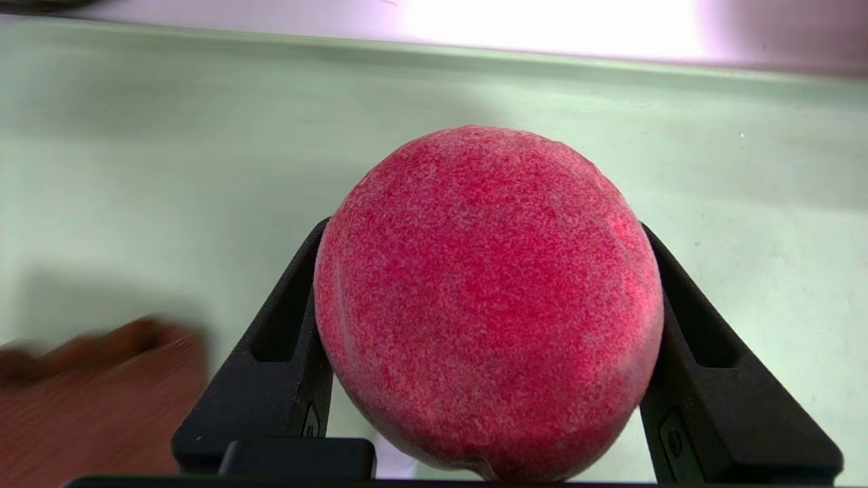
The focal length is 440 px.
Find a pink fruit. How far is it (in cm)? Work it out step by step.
Location: (489, 295)
Endpoints: (317, 259), (659, 342)
Apparent size = sqrt((659 - 317)^2 + (342 - 259)^2) = 352 px
Actual size ≈ 6.3 cm
Distance from the camera = focal length * actual size / apparent size = 440 * 6.3 / 352 = 7.9 cm
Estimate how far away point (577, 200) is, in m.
0.078
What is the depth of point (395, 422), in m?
0.070
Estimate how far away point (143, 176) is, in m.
0.167
